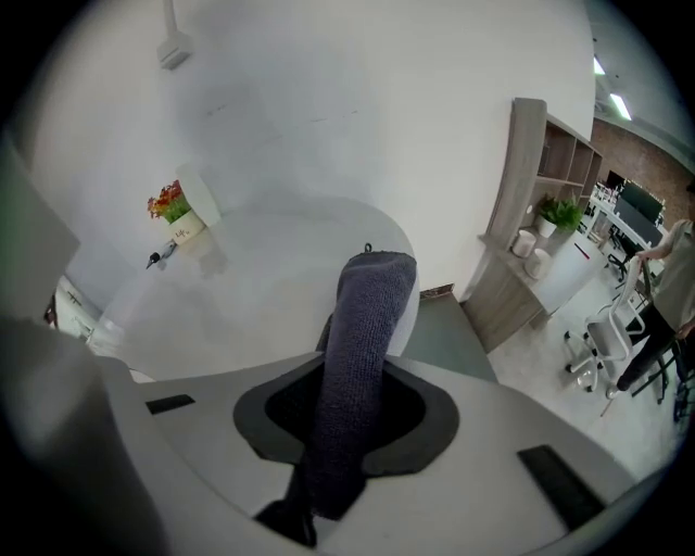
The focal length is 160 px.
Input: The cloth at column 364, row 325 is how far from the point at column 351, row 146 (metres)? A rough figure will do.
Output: 0.49 m.
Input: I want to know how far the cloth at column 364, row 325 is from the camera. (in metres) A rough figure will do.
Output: 0.09 m.
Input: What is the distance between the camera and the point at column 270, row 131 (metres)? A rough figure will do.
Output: 0.33 m.
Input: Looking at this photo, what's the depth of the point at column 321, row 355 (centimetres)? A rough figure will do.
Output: 9 cm.
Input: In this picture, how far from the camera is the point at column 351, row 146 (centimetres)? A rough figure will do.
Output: 39 cm.
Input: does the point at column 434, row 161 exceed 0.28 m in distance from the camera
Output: Yep.
